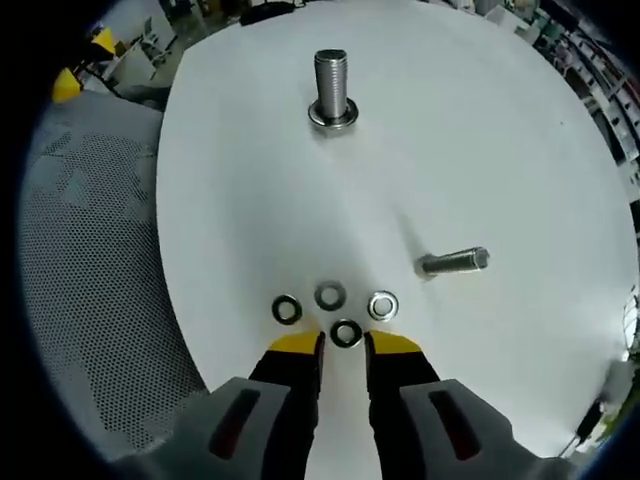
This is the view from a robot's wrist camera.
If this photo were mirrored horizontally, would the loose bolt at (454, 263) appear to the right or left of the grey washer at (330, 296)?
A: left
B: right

A

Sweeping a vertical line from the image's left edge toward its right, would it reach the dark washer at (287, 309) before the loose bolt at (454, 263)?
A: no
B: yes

B

